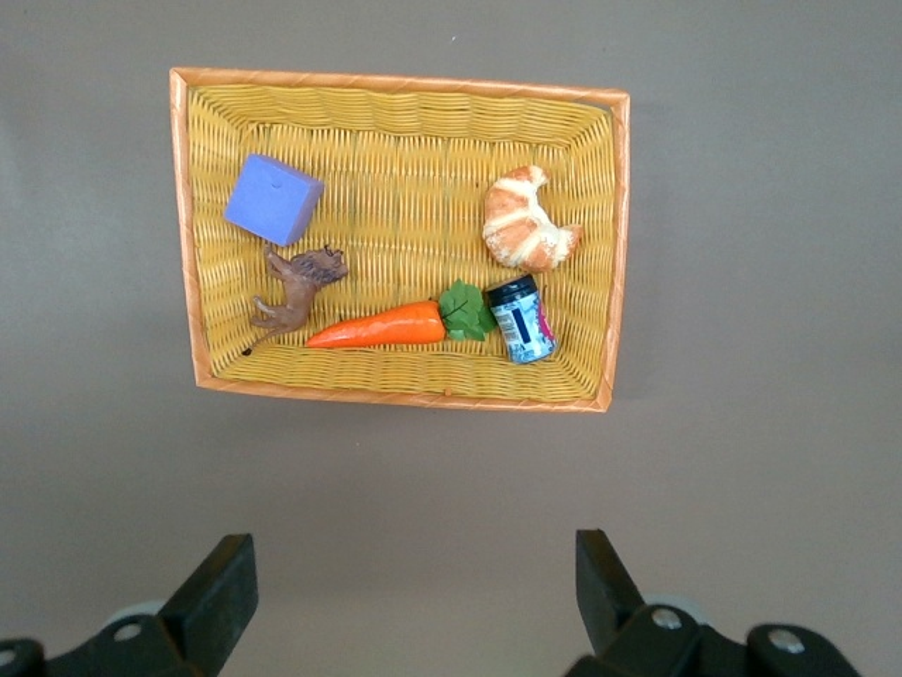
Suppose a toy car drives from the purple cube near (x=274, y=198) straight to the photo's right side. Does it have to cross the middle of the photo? yes
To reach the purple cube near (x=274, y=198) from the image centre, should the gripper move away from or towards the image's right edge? away from
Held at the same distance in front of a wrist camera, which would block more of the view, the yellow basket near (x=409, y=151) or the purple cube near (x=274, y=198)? the yellow basket
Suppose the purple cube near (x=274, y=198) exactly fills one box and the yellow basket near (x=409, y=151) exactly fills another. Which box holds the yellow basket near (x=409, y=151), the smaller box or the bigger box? the bigger box
